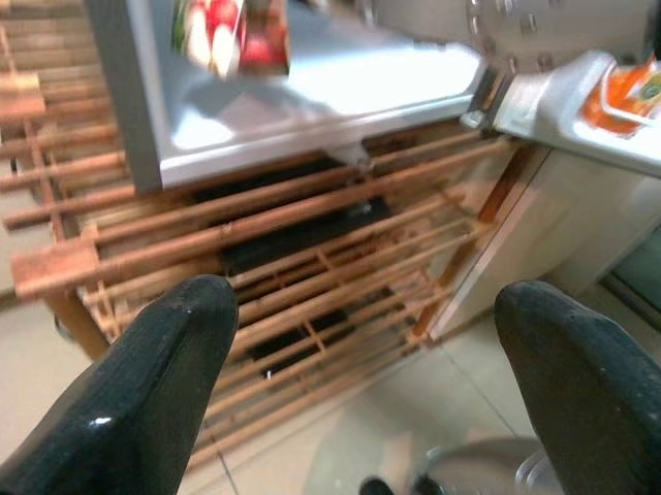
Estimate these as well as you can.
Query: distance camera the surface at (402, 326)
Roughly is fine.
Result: Around 97 cm.
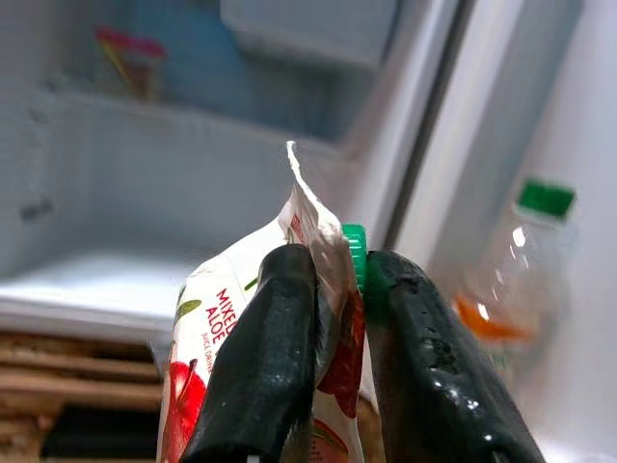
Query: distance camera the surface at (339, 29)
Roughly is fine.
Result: Around 40 cm.
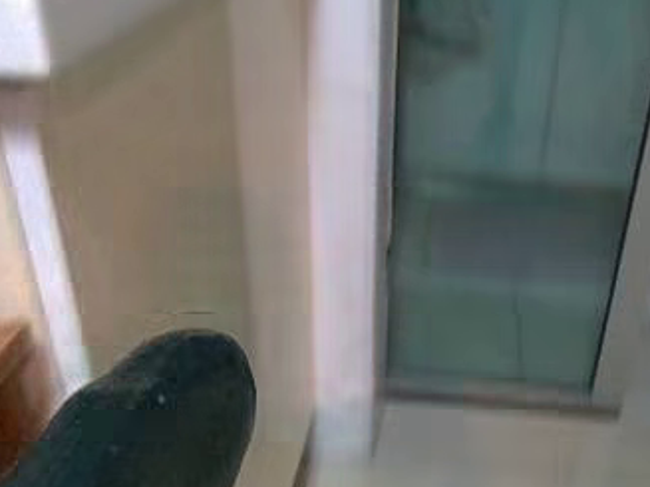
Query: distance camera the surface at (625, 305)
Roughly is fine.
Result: Around 114 cm.
